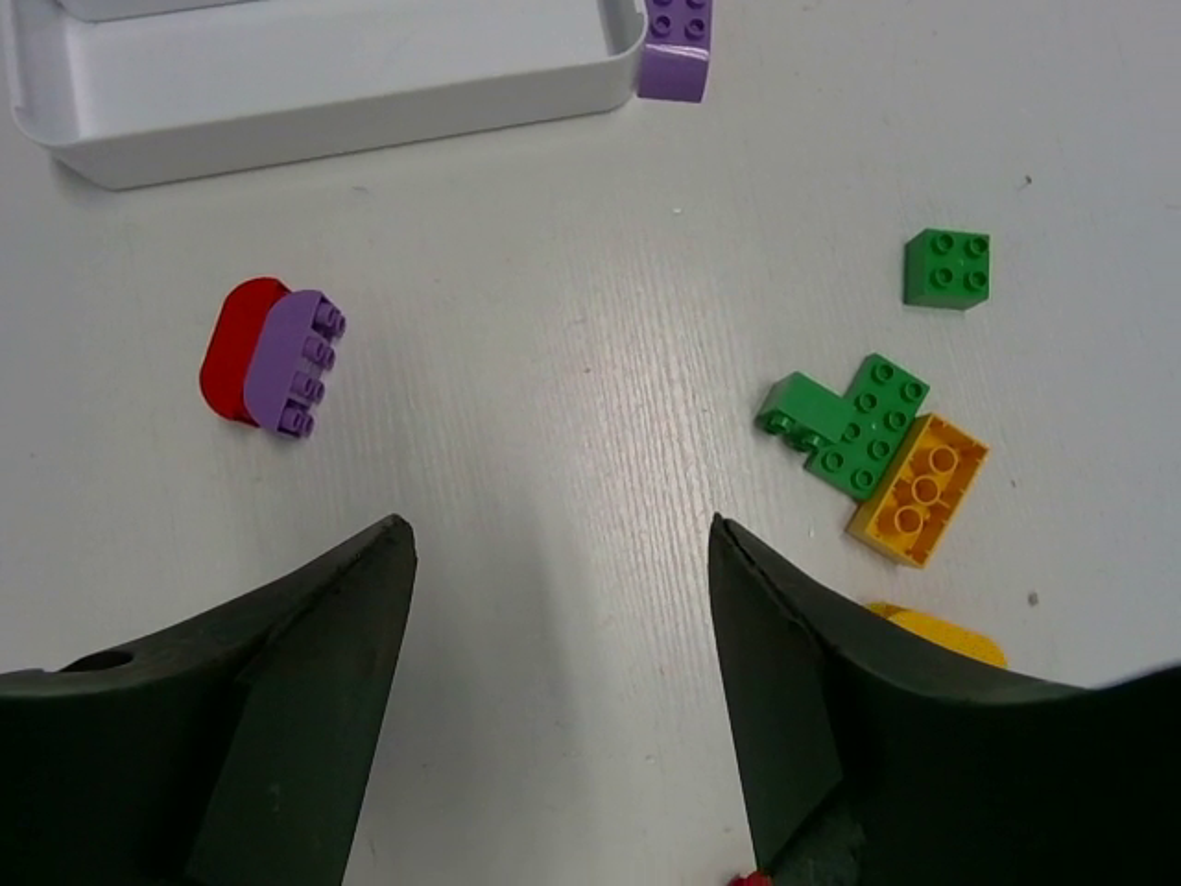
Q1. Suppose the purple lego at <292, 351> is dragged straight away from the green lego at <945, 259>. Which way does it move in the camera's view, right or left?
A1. left

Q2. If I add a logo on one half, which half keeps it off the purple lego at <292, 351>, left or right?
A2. right

